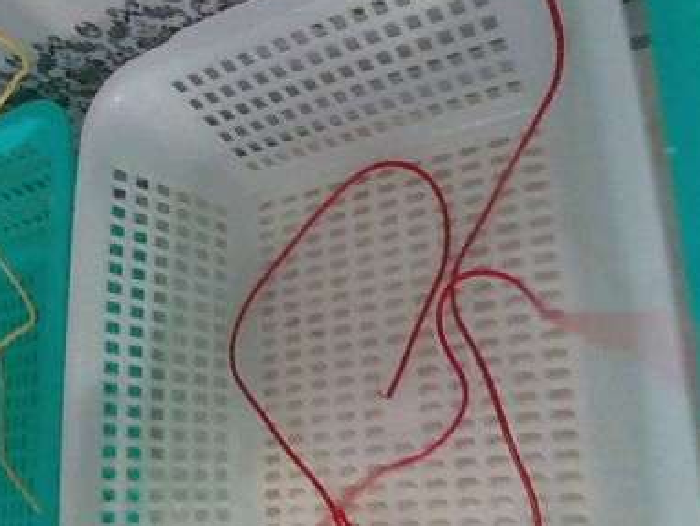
distance from camera to the spot at (314,59), in cm? A rough figure will do.
=> 37 cm
Say which is more distant from the camera: the spot at (72,515) or the spot at (255,317).
=> The spot at (255,317)
what depth is the spot at (164,352) at
(in cm) A rough figure will do.
=> 38 cm
